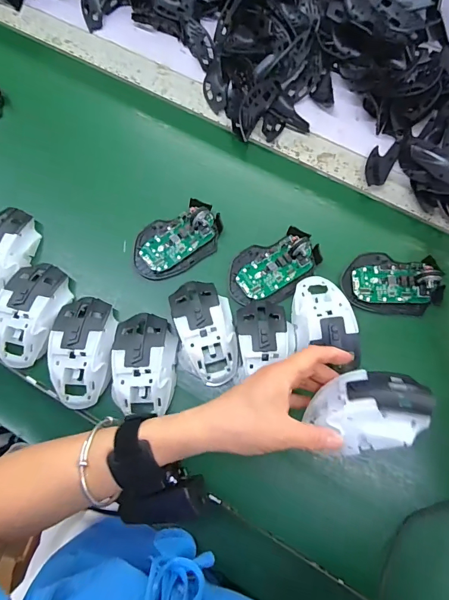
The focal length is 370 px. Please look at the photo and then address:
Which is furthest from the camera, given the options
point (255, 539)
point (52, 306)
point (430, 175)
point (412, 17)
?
point (412, 17)

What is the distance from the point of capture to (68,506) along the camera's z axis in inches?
12.21

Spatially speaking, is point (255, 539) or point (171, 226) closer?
point (255, 539)

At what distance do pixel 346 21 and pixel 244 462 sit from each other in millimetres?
599

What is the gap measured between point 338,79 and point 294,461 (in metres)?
0.52

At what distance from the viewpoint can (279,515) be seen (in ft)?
1.24

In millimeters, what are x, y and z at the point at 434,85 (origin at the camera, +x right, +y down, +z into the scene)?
(283, -289, 491)

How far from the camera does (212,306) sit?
403 millimetres

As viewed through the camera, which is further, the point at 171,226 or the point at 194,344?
the point at 171,226

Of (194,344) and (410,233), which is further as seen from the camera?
(410,233)

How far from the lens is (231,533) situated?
366mm

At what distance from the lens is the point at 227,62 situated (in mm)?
536

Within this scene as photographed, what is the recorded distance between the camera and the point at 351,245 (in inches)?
18.20

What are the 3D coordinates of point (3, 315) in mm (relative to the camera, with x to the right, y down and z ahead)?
(-238, 16, 408)

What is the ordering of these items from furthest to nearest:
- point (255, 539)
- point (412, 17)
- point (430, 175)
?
point (412, 17), point (430, 175), point (255, 539)

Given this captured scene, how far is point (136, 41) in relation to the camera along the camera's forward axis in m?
0.58

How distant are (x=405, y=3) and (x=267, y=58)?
0.685ft

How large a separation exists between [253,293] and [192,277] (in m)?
0.08

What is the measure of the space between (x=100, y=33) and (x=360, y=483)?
723 millimetres

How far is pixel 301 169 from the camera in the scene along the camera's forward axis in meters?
0.50

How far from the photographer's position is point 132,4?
0.58 metres

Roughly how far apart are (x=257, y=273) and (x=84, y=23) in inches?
19.91

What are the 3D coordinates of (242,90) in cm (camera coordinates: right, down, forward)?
(2.6, -29.5, 52.1)
